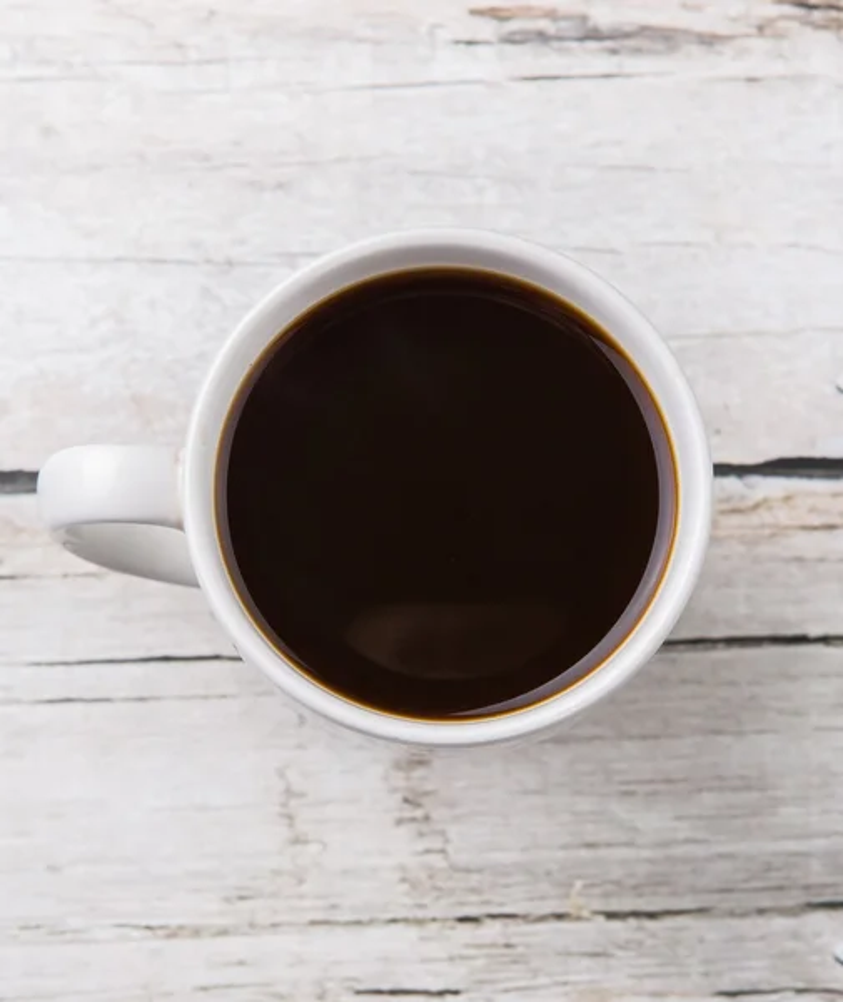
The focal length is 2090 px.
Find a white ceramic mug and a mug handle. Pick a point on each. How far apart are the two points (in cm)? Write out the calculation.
White ceramic mug: pixel (184, 481), depth ≈ 34.5 cm
Mug handle: pixel (119, 510), depth ≈ 34.5 cm
Offset in the image plane ≈ 1.2 cm
Depth offset = 34.5 − 34.5 = 0.0 cm
Distance = √(offset in the image plane² + depth offset²) = √(1.2² + 0.0²) = 1.2 cm
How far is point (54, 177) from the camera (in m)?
0.425
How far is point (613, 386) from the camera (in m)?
0.367
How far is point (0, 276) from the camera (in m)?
0.424
